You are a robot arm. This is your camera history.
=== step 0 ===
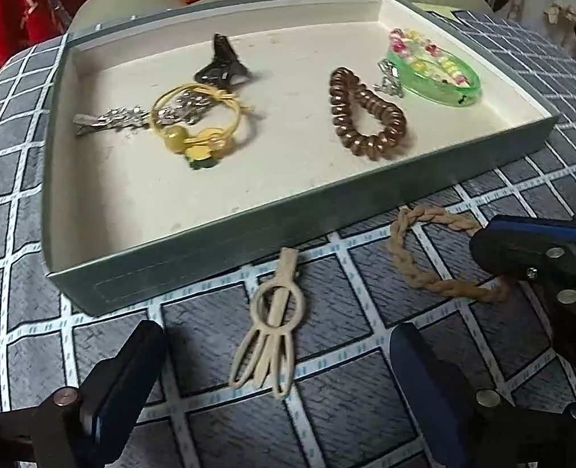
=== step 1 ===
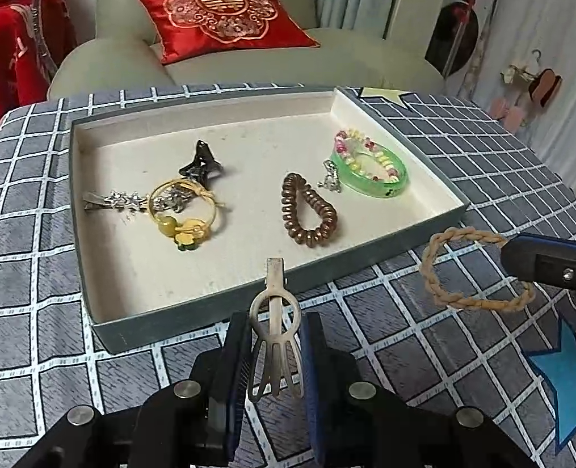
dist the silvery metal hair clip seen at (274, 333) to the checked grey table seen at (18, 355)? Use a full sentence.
A string stretched from the silvery metal hair clip seen at (274, 333) to the checked grey table seen at (18, 355) would measure 16.0 cm.
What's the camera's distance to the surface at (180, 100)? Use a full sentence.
The range from the camera to the surface at (180, 100) is 30.2 cm.
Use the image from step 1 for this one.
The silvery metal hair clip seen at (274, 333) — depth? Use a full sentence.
In camera coordinates, the silvery metal hair clip seen at (274, 333) has a depth of 12.0 cm.
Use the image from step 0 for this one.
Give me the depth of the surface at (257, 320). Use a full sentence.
Looking through the camera, the surface at (257, 320) is about 12.0 cm away.
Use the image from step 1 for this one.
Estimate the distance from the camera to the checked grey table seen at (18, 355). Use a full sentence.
The distance between the lens and the checked grey table seen at (18, 355) is 15.1 cm.
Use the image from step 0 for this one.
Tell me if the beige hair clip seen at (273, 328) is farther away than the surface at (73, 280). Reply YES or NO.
YES
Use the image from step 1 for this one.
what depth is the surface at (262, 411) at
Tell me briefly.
The depth of the surface at (262, 411) is 16.5 cm.
